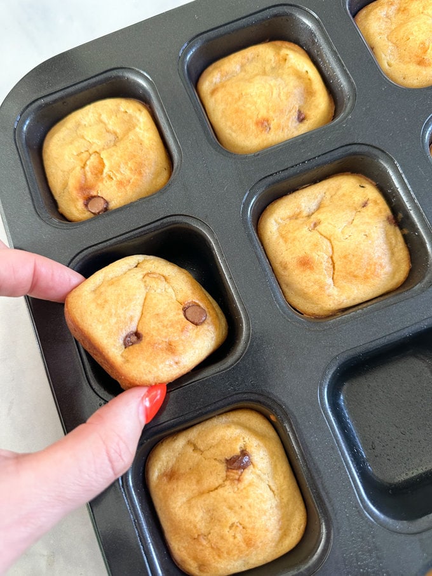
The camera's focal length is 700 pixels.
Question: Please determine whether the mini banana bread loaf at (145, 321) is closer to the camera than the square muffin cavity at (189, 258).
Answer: Yes

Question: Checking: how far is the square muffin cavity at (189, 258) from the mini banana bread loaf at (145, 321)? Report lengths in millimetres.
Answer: 48 millimetres

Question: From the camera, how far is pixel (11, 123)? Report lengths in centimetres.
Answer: 27.7 centimetres

